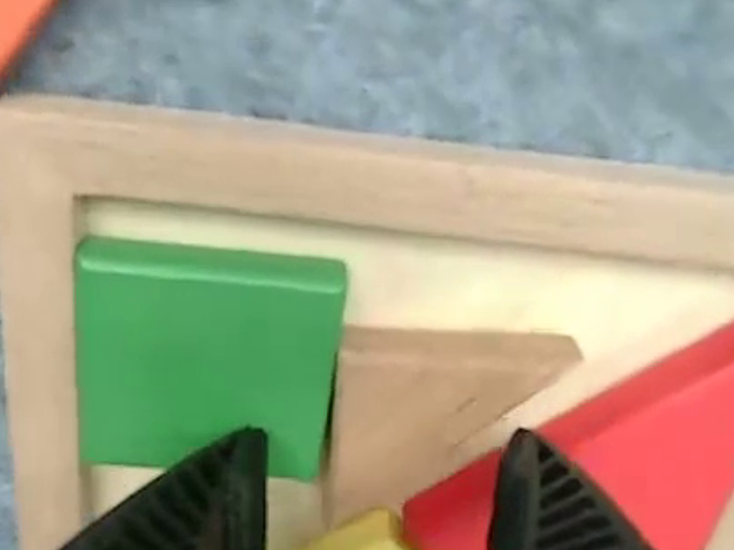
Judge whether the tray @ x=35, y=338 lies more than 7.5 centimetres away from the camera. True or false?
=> True
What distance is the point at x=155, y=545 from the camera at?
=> Approximately 9.4 centimetres
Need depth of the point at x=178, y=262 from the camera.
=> Approximately 10.7 centimetres
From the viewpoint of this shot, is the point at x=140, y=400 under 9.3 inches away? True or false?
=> True
